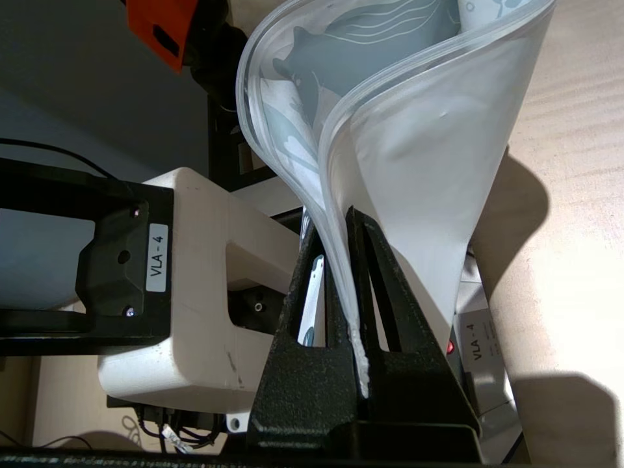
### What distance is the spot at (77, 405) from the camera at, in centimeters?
Close to 155.5 centimeters.

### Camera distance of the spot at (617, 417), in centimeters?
That's 22.6 centimeters.

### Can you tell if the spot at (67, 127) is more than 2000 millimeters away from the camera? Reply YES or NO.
NO

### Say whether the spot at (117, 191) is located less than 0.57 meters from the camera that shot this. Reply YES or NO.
YES

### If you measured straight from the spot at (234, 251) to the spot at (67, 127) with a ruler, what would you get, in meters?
Estimated: 0.773 meters.

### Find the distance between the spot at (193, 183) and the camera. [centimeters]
It's about 27.5 centimeters away.

